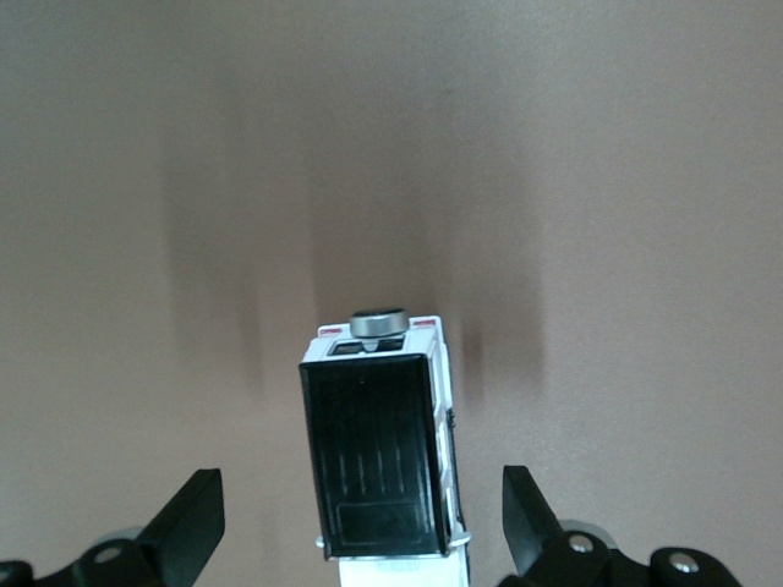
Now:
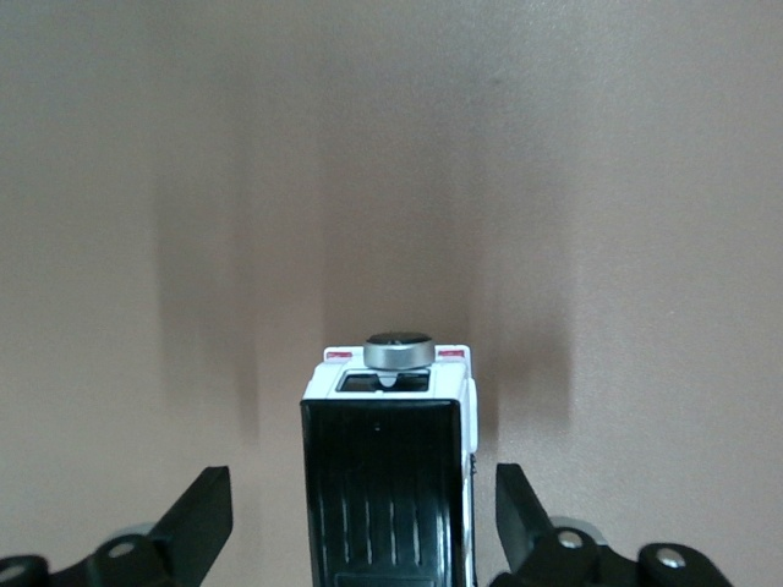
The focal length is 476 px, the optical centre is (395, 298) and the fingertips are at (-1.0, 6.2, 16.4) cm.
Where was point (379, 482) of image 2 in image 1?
[367, 425]
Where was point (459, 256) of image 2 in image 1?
[428, 241]
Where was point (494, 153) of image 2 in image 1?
[451, 152]
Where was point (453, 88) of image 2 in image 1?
[412, 99]
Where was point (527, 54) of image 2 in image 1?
[473, 66]
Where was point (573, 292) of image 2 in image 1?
[527, 266]
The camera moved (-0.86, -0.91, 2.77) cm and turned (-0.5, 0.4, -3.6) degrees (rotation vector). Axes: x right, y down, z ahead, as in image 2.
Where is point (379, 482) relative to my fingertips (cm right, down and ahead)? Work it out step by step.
In image 1: (367, 425)
Lens distortion: small
Without the rotation = (367, 425) rotated by (0.5, -0.4, 3.6) degrees = (356, 419)
Parallax in y = 419 - 482 = -63 px
Pixels from centre = 419 - 298 = 121 px
Depth = (focal length * move down - pixels from centre * move ahead) / parallax = (476 * (-0.91) - 121 * 2.77) / (-63) = (-433.16 - 335.17) / (-63) = -768.33 / (-63) = 12.2 cm
Right of the camera = (x - centre x) * depth / focal length = (379 - 395) * 12.2 / 476 = -0.4 cm
Down from the camera = (y - centre y) * depth / focal length = (482 - 298) * 12.2 / 476 = 4.7 cm
Offset = (right, down, depth) - fingertips = (-0.4, 4.7, 12.2) - (-1.0, 6.2, 16.4) = (0.6, -1.5, -4.2) cm
Would the fingertips close on that exact spot? no
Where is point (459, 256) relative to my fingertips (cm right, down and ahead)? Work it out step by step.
In image 1: (428, 241)
Lens distortion: small
Without the rotation = (428, 241) rotated by (0.5, -0.4, 3.6) degrees = (428, 239)
Parallax in x = 428 - 459 = -31 px
Pixels from centre = 428 - 395 = 33 px
Depth = (focal length * move right - pixels from centre * move ahead) / parallax = (476 * (-0.86) - 33 * 2.77) / (-31) = (-409.36 - 91.41) / (-31) = -500.77 / (-31) = 16.2 cm
Right of the camera = (x - centre x) * depth / focal length = (459 - 395) * 16.2 / 476 = 2.2 cm
Down from the camera = (y - centre y) * depth / focal length = (256 - 298) * 16.2 / 476 = -1.4 cm
Offset = (right, down, depth) - fingertips = (2.2, -1.4, 16.2) - (-1.0, 6.2, 16.4) = (3.2, -7.6, -0.2) cm
Would the fingertips close on that exact spot? no
